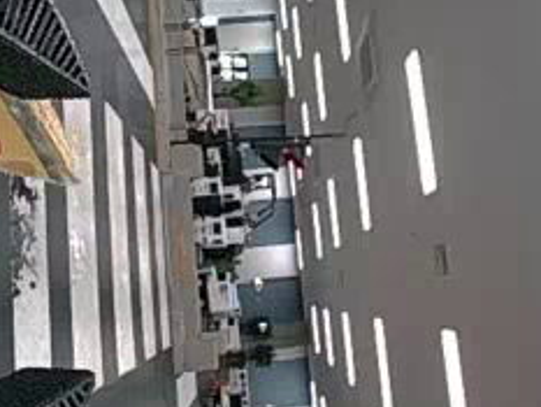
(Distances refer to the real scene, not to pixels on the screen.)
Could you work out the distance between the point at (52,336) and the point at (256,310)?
approx. 10.13 meters
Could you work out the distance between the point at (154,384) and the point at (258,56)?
approx. 9.49 meters
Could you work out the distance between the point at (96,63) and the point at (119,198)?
approx. 1.12 meters
